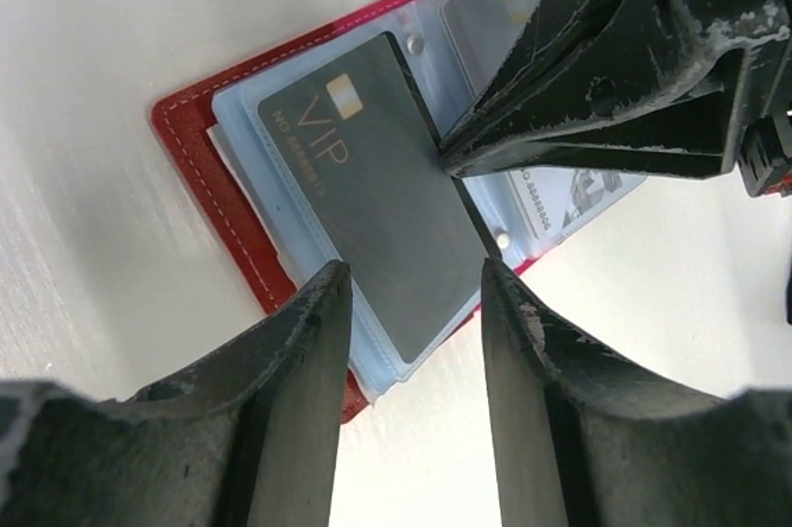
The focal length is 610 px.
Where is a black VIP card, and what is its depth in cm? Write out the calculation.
Pixel: (345, 120)
Endpoints: (320, 67), (457, 311)
Span in the image = √((457 − 320)² + (311 − 67)²) = 280 px
Physical span ≈ 8.6 cm
Distance from the camera = focal length × physical span ÷ span in the image = 610 × 8.6 ÷ 280 = 18.7 cm
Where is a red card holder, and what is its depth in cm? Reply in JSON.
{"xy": [180, 116], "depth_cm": 15.5}
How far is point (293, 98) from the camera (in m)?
0.16
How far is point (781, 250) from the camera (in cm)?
31.7
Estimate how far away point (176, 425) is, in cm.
4.2
